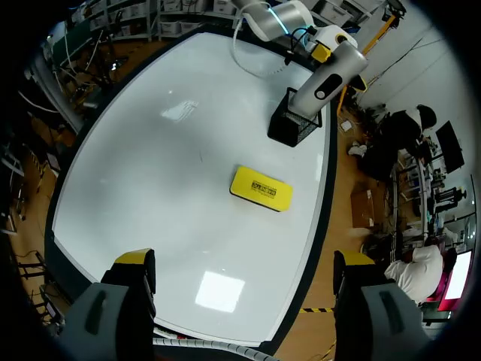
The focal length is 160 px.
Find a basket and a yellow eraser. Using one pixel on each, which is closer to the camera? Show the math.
Basket: at (293, 134), depth ≈ 33.1 cm
Yellow eraser: at (251, 186), depth ≈ 26.9 cm
Depths: 26.9 < 33.1
Closer: yellow eraser
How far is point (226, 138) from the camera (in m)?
0.310
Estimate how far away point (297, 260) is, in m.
0.279
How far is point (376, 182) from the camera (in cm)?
155.5
